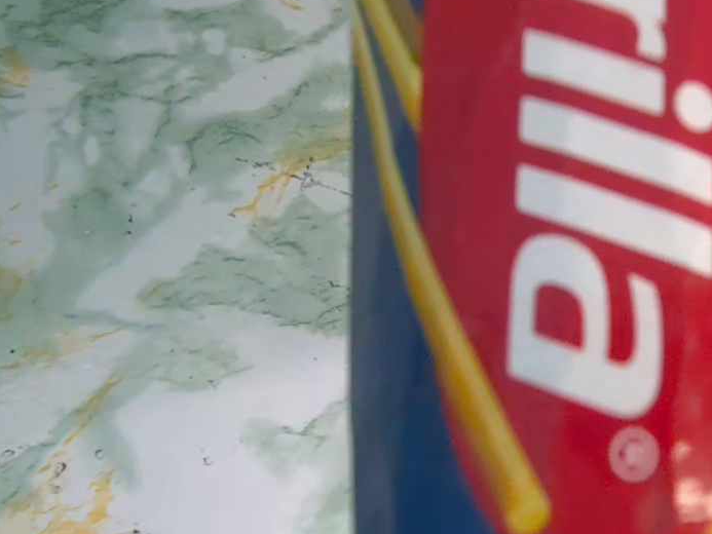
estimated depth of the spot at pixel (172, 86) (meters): 0.27
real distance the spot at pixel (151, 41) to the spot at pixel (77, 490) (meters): 0.14
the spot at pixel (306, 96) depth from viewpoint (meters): 0.27
